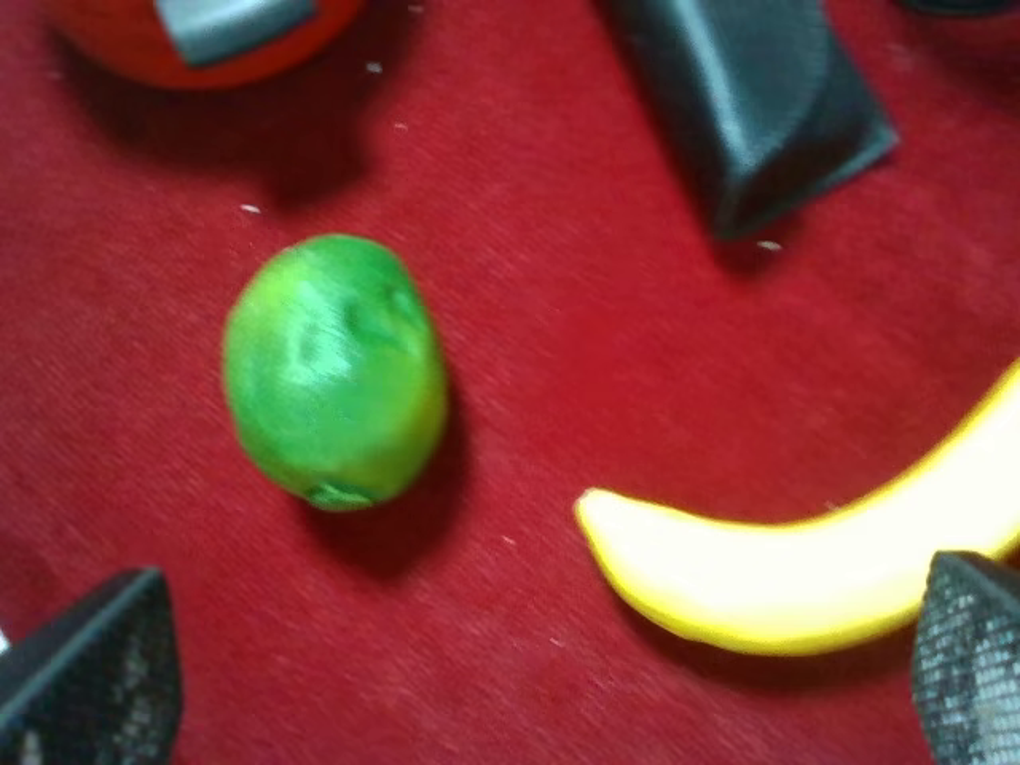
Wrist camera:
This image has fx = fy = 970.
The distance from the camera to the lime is 0.260 m.
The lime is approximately 0.061 m in width.
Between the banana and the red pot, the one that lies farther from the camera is the red pot.
